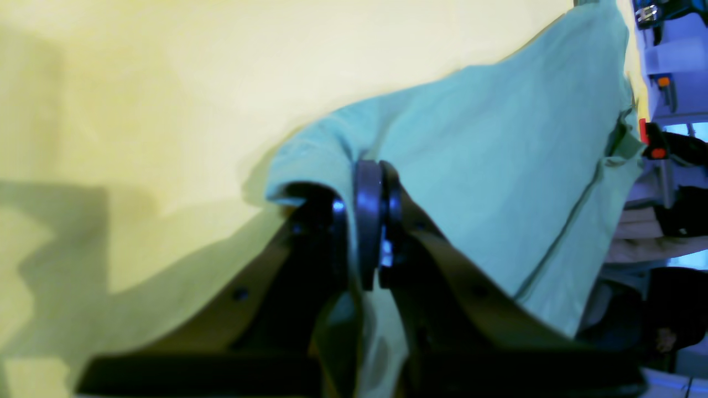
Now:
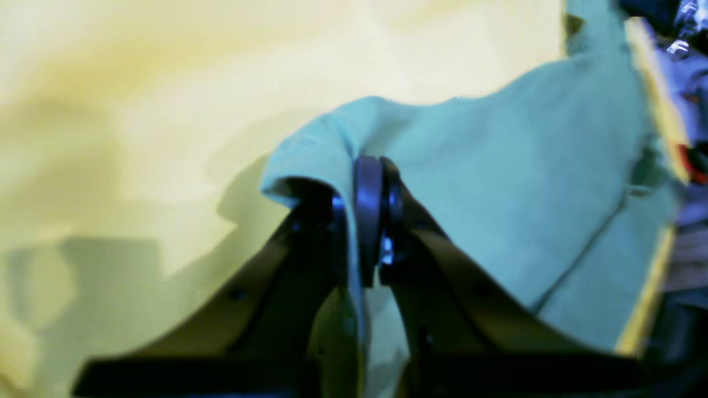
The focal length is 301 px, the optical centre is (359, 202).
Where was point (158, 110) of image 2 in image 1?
out of view
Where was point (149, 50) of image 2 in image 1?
out of view
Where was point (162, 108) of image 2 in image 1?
out of view
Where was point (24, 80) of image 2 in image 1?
out of view
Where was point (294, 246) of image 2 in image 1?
on the gripper
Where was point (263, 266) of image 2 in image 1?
on the gripper
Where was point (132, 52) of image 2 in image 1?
out of view
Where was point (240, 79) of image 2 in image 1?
out of view
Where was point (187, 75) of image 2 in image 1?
out of view
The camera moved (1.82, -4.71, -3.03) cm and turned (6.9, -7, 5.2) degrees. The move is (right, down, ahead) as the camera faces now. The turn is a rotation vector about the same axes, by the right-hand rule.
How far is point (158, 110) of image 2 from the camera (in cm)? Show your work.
Match in image 1: out of view, so can't triangulate
Depth ≈ 11.7 cm
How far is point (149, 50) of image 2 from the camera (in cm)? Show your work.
Match in image 1: out of view, so can't triangulate
Depth ≈ 11.6 cm
